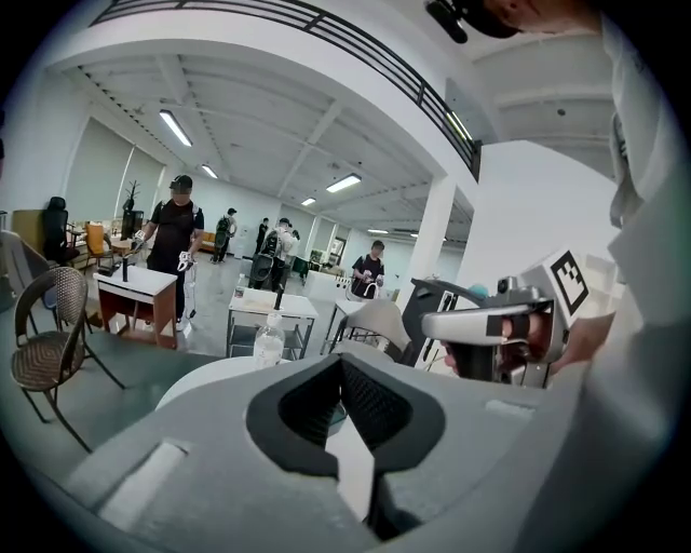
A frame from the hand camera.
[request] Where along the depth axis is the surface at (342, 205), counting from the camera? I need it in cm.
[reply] 461.0cm
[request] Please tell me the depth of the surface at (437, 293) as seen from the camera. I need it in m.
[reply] 1.149m
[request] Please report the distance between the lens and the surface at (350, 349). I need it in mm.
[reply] 1064mm
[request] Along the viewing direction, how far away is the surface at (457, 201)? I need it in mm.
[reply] 2152mm
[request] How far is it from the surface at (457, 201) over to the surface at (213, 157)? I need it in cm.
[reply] 556.5cm
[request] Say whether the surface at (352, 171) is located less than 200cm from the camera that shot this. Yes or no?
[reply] No
